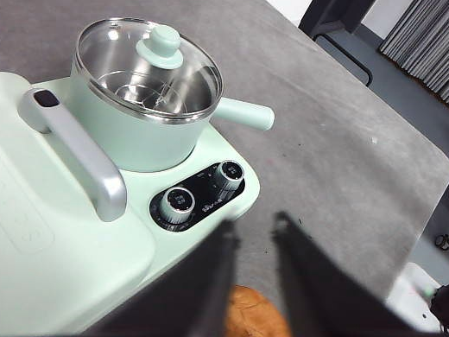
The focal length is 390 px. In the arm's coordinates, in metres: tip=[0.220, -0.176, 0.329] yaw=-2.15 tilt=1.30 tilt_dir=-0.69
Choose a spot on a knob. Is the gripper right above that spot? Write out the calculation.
Knob: pixel (177, 201)
Where the gripper would land: below the image
Offset right in the image ≈ -0.001 m
Offset up in the image ≈ 0.194 m
Image right, in the arm's axes = (cos(yaw), sin(yaw)) = (cos(-2.15), sin(-2.15)) = (-0.547, -0.837)
Image up, in the arm's axes = (-sin(yaw), cos(yaw)) = (0.837, -0.547)
Move = offset right · image right + offset up · image up = -0.001 · (-0.547, -0.837) + 0.194 · (0.837, -0.547) = (0.163, -0.105) m
New position = tip + move = (0.220, -0.176) + (0.163, -0.105) = (0.383, -0.281) m
Distance to move = √(0.163² + (-0.105)²) = 0.194 m
Lined up (within 0.02 m)? 0.194 ≥ 0.02, so no
